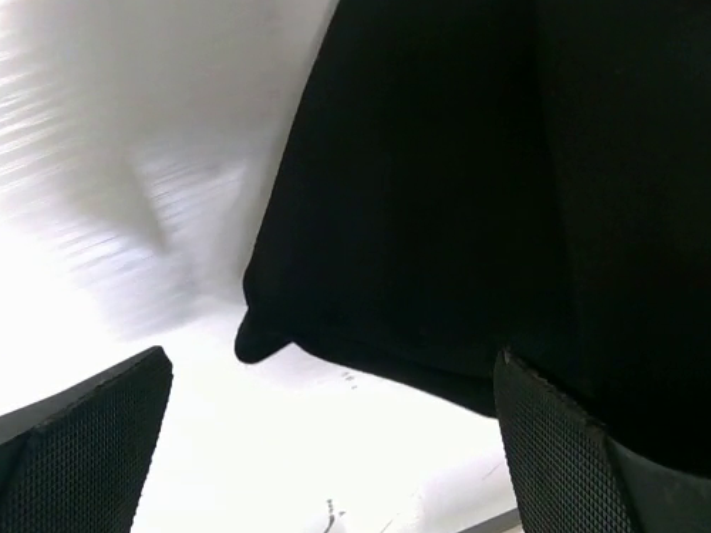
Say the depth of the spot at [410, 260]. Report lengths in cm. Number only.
18

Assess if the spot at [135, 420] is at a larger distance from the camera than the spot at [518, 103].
No

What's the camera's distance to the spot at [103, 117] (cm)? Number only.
14

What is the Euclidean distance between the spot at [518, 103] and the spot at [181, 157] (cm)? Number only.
10

